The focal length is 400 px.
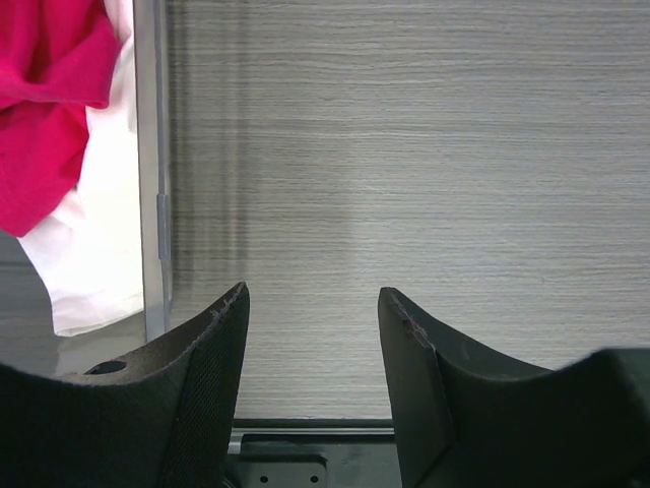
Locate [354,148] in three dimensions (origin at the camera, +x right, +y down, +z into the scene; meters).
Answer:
(0.021, -0.070, 0.289)

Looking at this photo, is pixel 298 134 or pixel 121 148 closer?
pixel 121 148

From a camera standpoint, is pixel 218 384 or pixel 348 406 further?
pixel 348 406

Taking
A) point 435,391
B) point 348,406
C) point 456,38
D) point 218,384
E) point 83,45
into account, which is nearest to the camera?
point 435,391

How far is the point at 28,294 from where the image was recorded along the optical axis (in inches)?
11.68

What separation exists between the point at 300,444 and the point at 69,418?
309mm

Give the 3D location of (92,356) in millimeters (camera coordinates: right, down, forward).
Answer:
(-180, 85, 306)

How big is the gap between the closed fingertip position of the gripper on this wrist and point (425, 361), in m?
0.068

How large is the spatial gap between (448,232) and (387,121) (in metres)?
0.093

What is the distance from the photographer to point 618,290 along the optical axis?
30.9 cm

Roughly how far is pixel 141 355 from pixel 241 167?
22.1 cm

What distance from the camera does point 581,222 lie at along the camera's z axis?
0.987ft

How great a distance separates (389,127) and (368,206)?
2.32 inches

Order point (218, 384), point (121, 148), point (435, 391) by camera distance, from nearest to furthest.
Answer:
1. point (435, 391)
2. point (218, 384)
3. point (121, 148)

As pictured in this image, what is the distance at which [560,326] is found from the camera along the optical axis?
1.026ft

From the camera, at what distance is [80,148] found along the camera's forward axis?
251 mm

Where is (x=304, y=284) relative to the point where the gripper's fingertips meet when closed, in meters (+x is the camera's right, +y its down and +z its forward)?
(-0.013, 0.010, 0.153)

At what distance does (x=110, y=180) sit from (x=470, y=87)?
25.3 centimetres

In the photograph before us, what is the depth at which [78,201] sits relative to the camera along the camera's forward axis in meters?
0.270

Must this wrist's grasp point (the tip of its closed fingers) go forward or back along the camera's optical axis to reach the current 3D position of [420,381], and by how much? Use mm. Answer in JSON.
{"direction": "back", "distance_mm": 59}

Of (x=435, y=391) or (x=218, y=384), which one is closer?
(x=435, y=391)

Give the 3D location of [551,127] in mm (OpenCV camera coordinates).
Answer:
(166, -87, 290)

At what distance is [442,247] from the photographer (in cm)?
30.1

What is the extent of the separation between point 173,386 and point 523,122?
301 mm

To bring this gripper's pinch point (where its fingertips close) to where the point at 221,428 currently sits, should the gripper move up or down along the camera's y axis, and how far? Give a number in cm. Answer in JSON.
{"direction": "down", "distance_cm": 3.1}

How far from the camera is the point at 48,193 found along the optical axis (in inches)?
10.00

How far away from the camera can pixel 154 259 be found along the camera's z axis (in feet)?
0.687
